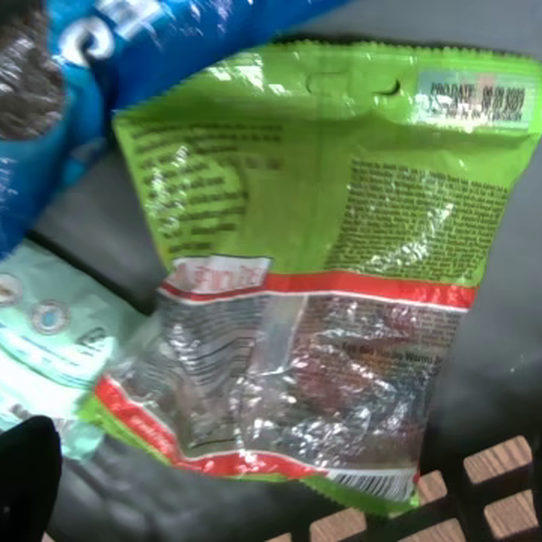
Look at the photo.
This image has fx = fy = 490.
Am I, at my fingertips, closer than 3.2 centimeters to the green packet at (318, 271)? (Y/N) -> N
